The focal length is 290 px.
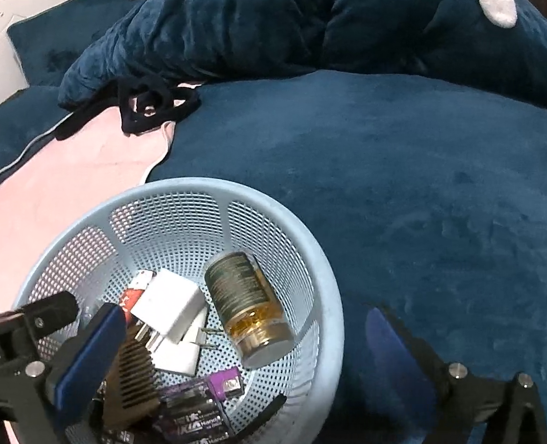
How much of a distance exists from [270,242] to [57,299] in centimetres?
14.5

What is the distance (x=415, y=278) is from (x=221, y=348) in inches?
6.71

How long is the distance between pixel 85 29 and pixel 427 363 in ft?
4.02

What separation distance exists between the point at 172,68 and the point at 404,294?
641mm

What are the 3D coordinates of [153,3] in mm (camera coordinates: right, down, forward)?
(-269, -536, 503)

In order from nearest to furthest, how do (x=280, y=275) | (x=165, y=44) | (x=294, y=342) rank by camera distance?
(x=294, y=342), (x=280, y=275), (x=165, y=44)

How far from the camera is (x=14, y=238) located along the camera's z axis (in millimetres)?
312

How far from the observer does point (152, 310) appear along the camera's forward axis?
0.19 m

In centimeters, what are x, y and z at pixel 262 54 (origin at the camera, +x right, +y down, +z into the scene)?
(-1.4, -34.5, 52.4)

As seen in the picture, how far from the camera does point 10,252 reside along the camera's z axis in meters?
0.29

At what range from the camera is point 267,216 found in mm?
200

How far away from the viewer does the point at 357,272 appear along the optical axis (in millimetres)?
238

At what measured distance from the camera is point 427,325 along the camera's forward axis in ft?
0.64

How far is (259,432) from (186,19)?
70.7 cm

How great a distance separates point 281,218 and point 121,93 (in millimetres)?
562

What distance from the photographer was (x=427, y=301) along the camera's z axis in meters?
0.21

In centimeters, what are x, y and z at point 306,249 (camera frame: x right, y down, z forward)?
(2.0, 1.6, 17.0)

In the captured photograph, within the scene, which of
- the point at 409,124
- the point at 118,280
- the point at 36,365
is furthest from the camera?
the point at 409,124

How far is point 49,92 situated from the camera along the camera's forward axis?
2.056 feet

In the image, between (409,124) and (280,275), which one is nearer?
(280,275)

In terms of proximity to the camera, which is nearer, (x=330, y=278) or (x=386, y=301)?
(x=330, y=278)

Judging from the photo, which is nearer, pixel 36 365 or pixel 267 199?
pixel 36 365

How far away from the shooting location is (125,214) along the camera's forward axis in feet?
0.78
